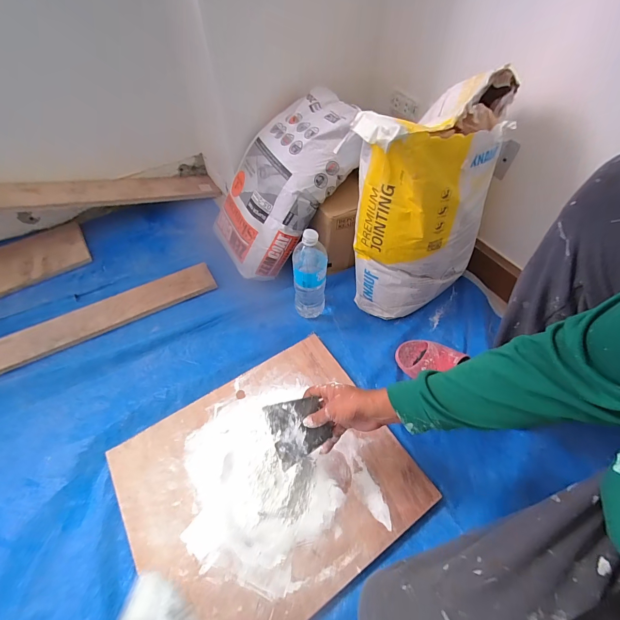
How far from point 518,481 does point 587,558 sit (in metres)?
0.32

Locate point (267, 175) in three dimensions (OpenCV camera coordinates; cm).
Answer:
(-10.4, -32.6, 77.2)

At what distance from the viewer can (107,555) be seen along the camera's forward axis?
55.0cm

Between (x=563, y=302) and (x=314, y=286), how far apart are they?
45.2cm

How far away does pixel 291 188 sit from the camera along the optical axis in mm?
737

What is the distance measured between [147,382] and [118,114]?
95.1 centimetres

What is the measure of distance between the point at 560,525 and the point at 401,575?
17.4 cm

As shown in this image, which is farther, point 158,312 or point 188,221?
point 188,221

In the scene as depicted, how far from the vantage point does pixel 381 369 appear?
753mm

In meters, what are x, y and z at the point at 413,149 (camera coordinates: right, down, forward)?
(0.160, -0.247, 0.492)

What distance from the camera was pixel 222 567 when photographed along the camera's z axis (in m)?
0.53

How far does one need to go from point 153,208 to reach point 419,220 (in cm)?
90.4

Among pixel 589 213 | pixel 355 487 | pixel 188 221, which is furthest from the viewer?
pixel 188 221

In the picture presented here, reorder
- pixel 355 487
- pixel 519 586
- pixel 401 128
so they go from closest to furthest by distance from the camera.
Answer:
pixel 519 586 < pixel 401 128 < pixel 355 487

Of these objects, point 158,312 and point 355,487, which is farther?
point 158,312

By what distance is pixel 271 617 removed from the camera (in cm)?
49.0

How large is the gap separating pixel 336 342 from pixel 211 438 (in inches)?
13.86

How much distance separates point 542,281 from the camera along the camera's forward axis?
1.501 ft

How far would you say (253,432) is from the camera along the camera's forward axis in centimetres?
65.3

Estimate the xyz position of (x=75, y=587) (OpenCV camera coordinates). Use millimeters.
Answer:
(-383, 452, 521)

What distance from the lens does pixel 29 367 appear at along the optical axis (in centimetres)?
74.9

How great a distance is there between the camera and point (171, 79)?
953 mm

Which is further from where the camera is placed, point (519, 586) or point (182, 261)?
point (182, 261)
